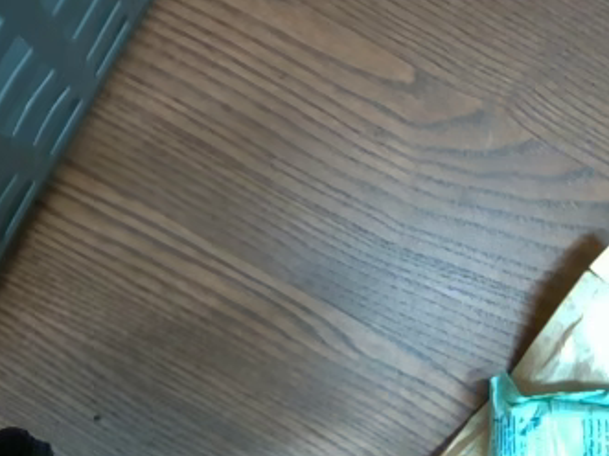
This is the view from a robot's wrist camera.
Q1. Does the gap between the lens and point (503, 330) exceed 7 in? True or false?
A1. true

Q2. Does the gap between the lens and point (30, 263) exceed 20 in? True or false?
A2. false

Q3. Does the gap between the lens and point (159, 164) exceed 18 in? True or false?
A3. false

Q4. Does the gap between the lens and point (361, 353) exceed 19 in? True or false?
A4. false

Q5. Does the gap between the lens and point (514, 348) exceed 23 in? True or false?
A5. false

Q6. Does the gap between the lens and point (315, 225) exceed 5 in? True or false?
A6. true

